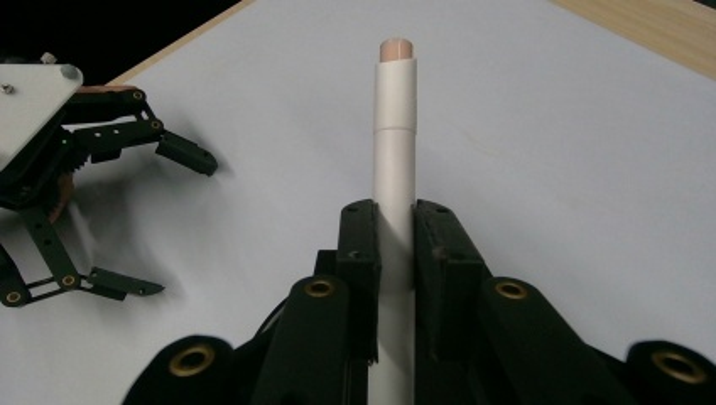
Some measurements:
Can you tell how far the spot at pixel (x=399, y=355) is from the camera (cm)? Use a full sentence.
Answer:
The z-distance from the camera to the spot at pixel (x=399, y=355) is 9.3cm.
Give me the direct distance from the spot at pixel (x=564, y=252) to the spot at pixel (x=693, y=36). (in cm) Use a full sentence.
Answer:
The actual distance between the spot at pixel (x=564, y=252) and the spot at pixel (x=693, y=36) is close to 21.5cm.
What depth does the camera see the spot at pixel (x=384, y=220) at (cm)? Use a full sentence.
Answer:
The estimated depth of the spot at pixel (x=384, y=220) from the camera is 10.2cm.
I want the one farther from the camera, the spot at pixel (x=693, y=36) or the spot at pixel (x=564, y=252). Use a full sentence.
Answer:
Of the spot at pixel (x=693, y=36) and the spot at pixel (x=564, y=252), the camera is farther from the spot at pixel (x=693, y=36).
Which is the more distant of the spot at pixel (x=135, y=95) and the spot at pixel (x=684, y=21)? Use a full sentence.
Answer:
Between the spot at pixel (x=135, y=95) and the spot at pixel (x=684, y=21), the more distant from the lens is the spot at pixel (x=684, y=21).
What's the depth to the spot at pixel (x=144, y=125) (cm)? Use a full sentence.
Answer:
Seen from the camera, the spot at pixel (x=144, y=125) lies at a depth of 24.2cm.
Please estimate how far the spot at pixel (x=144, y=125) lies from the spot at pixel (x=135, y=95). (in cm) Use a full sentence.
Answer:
In the real scene, the spot at pixel (x=144, y=125) and the spot at pixel (x=135, y=95) are separated by 2.3cm, point to point.
